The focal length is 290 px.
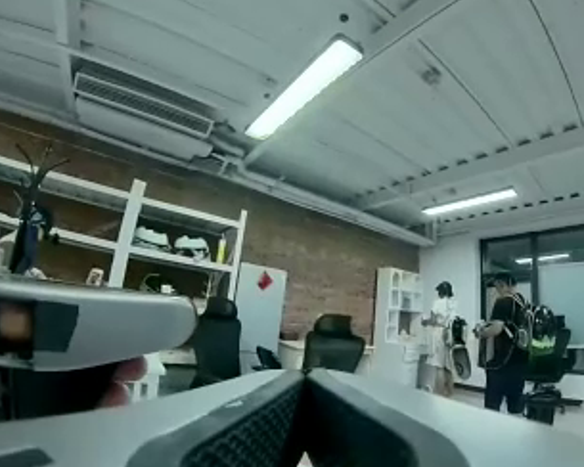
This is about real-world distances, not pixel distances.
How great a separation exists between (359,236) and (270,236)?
1.587m

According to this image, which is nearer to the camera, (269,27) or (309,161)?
(269,27)

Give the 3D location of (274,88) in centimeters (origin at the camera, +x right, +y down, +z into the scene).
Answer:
(-16.0, -126.6, 237.7)

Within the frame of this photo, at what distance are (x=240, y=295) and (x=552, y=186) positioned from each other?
4225 mm

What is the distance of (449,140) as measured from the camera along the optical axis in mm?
2675

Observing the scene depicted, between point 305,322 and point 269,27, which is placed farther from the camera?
point 305,322

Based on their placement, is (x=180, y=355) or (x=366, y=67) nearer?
(x=366, y=67)

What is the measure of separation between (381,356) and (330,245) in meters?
1.883

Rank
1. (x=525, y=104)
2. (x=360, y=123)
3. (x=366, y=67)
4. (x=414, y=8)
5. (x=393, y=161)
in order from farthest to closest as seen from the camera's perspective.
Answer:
(x=393, y=161)
(x=360, y=123)
(x=525, y=104)
(x=366, y=67)
(x=414, y=8)

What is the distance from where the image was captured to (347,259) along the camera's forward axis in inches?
173.01

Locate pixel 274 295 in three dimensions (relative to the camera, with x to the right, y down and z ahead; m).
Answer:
(-0.181, 0.644, 2.955)

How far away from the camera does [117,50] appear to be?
79.33 inches

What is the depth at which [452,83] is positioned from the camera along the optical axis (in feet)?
6.372

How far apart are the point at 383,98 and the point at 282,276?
199.6 centimetres

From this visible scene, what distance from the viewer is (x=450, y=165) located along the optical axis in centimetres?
313.2

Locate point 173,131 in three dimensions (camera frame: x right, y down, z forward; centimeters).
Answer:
(-115.4, -98.5, 262.0)

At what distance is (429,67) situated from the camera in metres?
1.860

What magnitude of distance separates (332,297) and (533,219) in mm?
3484

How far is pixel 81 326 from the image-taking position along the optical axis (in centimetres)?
10.0

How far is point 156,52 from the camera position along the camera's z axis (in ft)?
6.707

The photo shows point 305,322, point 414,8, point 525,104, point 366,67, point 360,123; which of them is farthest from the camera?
point 305,322

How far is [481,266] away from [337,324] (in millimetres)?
3804

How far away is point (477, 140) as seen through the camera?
101.01 inches
